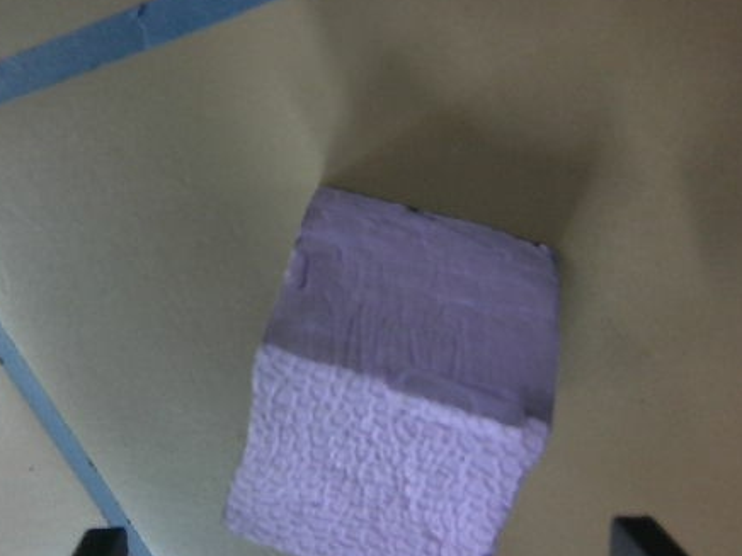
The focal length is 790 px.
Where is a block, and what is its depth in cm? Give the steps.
Position in the image: (405, 408)
Endpoints: (260, 348), (545, 442)
Apparent size = √((545 - 260)² + (442 - 348)²) = 300 px
True size ≈ 5.2 cm
Distance from the camera = focal length · true size / apparent size = 790 · 5.2 / 300 = 13.7 cm
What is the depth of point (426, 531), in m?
0.15
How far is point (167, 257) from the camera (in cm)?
21.1
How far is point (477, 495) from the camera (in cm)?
14.4
